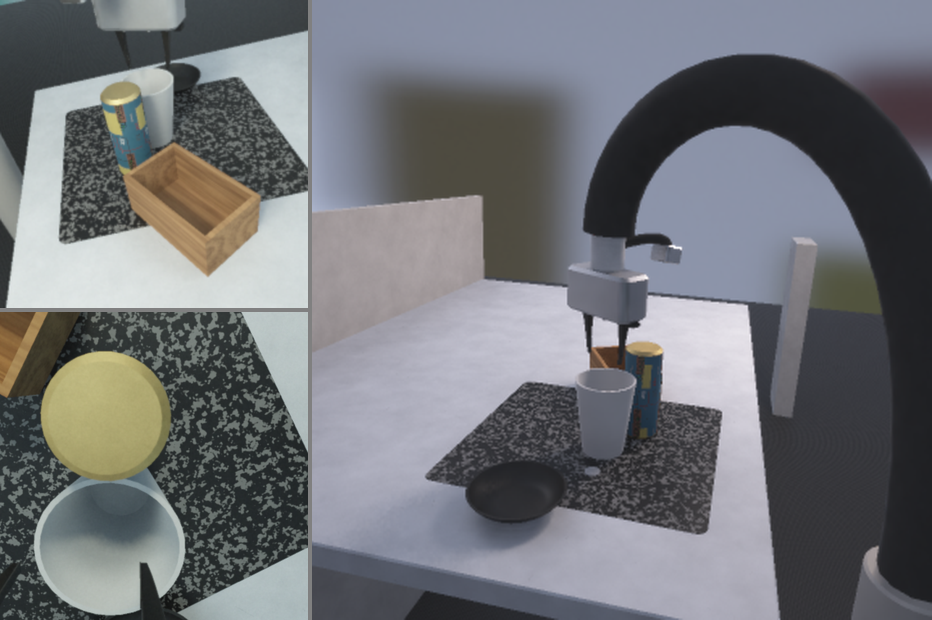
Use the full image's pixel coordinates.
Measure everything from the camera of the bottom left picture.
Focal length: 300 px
The lateral offset of the cup from the gripper fingertips is 4mm to the right.
Along the gripper's pointing direction, the cup lies ahead of the fingertips by 84mm.
